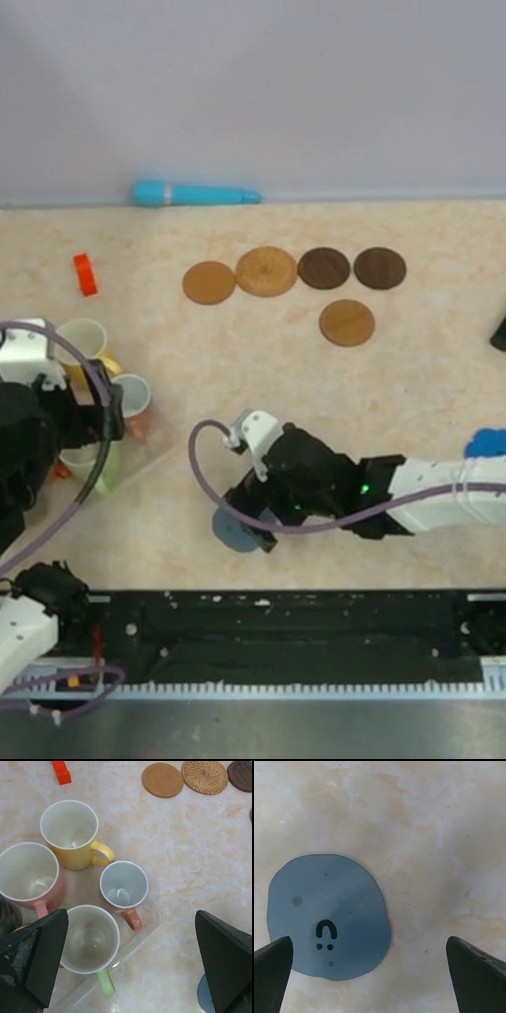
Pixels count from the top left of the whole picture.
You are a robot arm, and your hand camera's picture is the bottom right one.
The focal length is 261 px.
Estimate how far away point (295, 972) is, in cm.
18.0
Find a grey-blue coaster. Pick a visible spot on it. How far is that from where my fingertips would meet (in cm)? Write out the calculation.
Where the fingertips would meet: pixel (369, 943), depth ≈ 14.9 cm
Grey-blue coaster: pixel (328, 916), depth ≈ 17.4 cm
Forward = object depth - fingertip depth = 17.4 - 14.9 = 2.5 cm
Right of the fingertips ≈ -2.8 cm
Down from the fingertips ≈ -1.4 cm
Total distance = √(forward² + right² + down²) = √(2.5² + (-2.8)² + (-1.4)²) = 4.0 cm
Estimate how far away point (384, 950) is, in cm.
17.3
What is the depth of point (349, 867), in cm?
17.1
